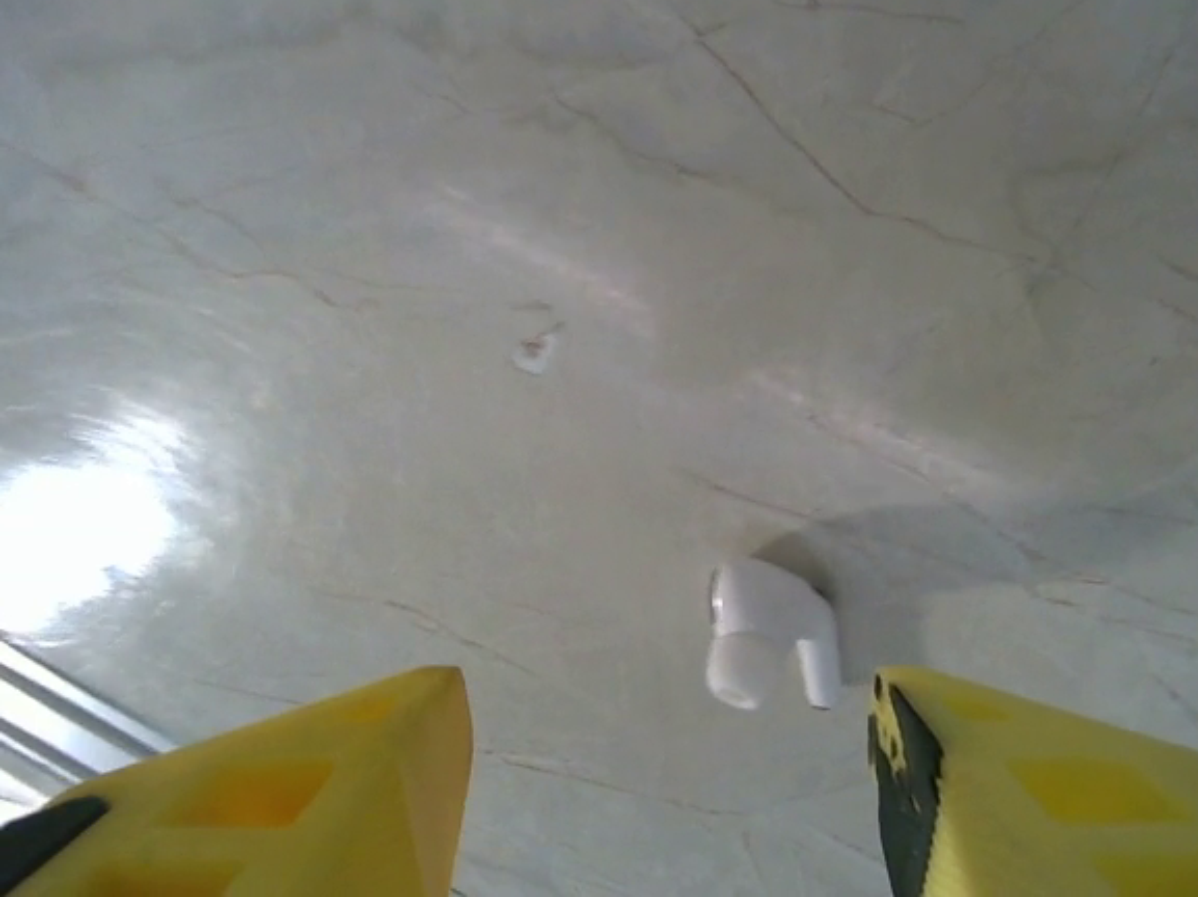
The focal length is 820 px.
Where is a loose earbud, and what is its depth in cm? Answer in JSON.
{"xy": [773, 632], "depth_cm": 12.8}
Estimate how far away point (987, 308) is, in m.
0.106
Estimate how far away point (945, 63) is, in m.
0.095
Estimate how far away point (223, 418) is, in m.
0.157
